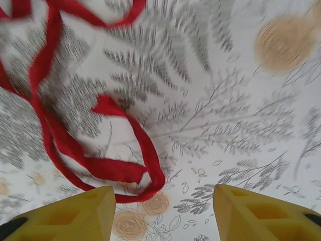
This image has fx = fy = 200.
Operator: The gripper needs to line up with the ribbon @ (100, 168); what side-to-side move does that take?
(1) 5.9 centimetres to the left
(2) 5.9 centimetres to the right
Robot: (1) 5.9 centimetres to the left
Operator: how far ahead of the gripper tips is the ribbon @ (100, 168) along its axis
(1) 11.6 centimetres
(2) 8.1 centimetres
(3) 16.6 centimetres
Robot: (2) 8.1 centimetres
